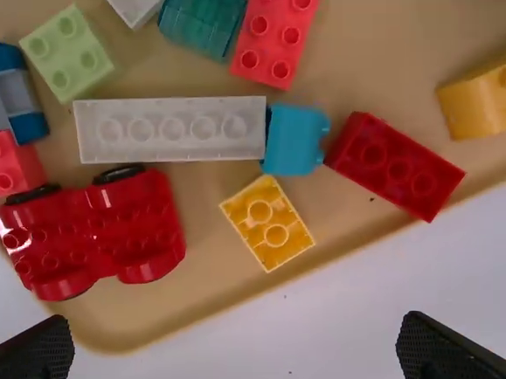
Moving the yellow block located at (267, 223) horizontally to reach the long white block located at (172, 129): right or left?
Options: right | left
left
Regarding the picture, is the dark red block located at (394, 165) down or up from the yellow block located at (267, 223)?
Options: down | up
up
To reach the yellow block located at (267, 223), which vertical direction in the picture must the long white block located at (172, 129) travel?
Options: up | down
down
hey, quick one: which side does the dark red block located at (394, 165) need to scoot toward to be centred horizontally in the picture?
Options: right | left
left
